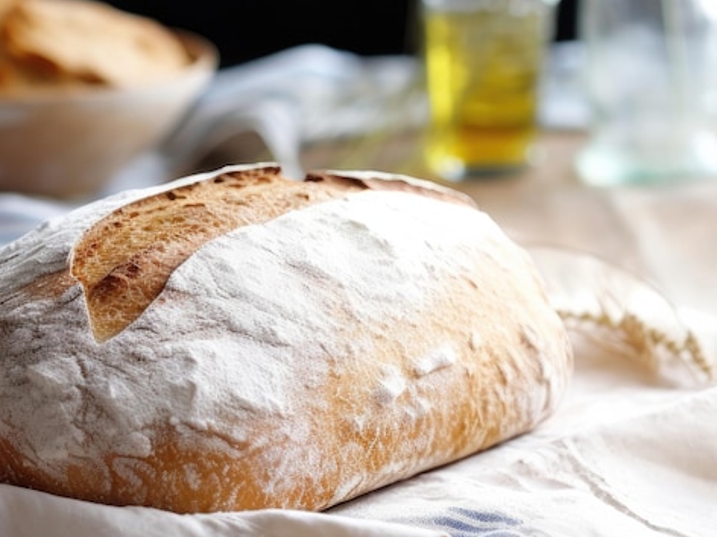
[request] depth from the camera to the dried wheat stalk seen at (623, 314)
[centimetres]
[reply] 93.6
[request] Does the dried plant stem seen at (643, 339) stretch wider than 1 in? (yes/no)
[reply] no
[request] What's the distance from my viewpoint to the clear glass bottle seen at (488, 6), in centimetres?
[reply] 123.2
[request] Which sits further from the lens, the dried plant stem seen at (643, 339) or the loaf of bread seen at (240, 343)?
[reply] dried plant stem
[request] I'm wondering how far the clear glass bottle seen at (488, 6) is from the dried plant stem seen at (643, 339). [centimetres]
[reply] 35.4
